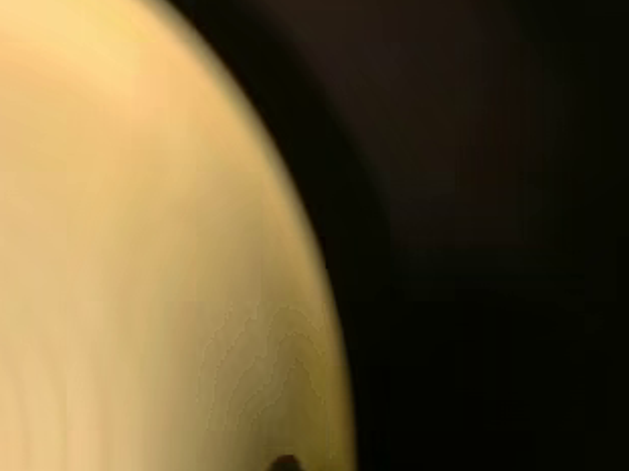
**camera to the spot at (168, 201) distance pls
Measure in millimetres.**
114

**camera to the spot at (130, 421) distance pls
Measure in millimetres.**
109

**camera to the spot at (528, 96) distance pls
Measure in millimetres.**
111

